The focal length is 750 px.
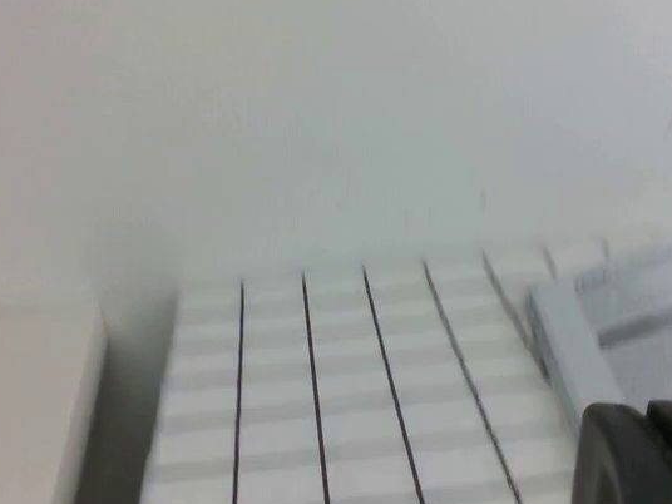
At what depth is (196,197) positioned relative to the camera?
1.902 ft

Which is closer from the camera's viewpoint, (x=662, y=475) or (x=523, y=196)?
(x=662, y=475)

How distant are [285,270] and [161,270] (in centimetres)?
9.9

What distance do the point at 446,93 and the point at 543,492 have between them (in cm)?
28.9

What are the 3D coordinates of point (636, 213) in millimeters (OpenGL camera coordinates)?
(245, 31, -623)

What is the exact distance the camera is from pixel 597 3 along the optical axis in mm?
533

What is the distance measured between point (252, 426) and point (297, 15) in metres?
0.274

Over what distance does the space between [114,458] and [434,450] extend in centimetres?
36.4

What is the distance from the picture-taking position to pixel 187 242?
0.597 m

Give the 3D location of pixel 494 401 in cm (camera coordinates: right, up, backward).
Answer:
(9.9, -9.4, -47.3)

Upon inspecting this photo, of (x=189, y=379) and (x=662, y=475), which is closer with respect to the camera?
(x=662, y=475)

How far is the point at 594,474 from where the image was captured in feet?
0.338

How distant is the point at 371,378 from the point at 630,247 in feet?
0.894

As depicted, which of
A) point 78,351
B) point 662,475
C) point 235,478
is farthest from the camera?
point 78,351

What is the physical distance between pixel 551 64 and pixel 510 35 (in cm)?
3.9

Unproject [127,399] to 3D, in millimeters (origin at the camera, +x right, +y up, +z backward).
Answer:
(-181, -128, -657)

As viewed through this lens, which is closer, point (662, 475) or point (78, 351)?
point (662, 475)

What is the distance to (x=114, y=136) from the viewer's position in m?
0.550

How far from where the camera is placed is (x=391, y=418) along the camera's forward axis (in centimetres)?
46.4

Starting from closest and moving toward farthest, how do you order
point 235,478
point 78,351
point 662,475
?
point 662,475 → point 235,478 → point 78,351

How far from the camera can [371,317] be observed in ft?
1.856

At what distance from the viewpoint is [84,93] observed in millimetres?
532

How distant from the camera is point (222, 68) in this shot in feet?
1.745
